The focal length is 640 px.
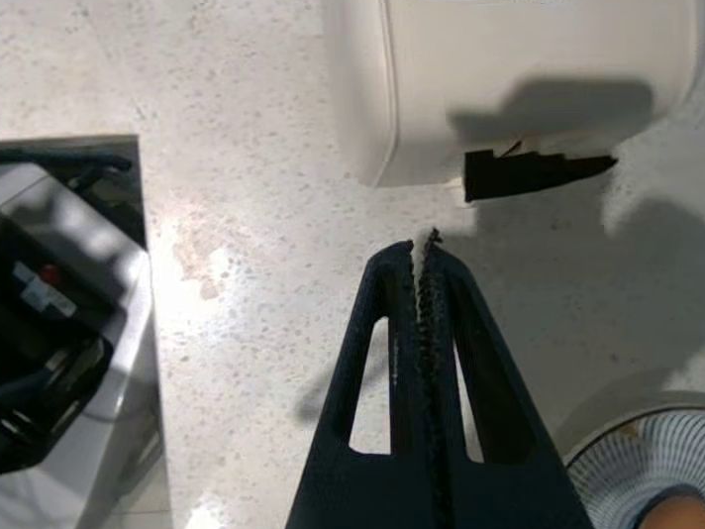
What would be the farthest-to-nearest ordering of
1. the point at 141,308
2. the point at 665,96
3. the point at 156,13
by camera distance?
the point at 141,308 → the point at 156,13 → the point at 665,96

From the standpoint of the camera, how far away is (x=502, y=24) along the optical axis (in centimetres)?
21.6

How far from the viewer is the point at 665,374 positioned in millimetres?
403

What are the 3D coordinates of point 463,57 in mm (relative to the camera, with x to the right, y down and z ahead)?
(38, -69, 217)

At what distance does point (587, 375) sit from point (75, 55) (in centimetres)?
36.5

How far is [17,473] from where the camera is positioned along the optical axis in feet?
3.428

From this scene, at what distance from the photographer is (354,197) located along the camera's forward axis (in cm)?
38.6

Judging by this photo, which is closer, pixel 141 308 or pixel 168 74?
pixel 168 74

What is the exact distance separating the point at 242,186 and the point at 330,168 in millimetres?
54

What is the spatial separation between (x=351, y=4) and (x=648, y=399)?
31.7 centimetres

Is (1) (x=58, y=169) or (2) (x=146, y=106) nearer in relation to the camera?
(2) (x=146, y=106)

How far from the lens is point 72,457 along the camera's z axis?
3.470 feet

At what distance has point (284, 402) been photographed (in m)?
0.393

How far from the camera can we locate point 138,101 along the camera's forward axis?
1.231 ft

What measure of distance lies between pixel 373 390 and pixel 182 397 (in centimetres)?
11.8

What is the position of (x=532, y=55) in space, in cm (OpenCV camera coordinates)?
(6.1, -7.0, 21.7)

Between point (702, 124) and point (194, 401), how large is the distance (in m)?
0.357

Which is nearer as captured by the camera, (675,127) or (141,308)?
(675,127)

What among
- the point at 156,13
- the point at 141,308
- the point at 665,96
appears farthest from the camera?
the point at 141,308

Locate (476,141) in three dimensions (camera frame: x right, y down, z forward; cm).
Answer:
(4.5, -4.5, 23.3)

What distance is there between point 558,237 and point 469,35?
0.681ft

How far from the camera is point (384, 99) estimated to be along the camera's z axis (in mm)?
224

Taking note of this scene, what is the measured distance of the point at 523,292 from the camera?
0.395m
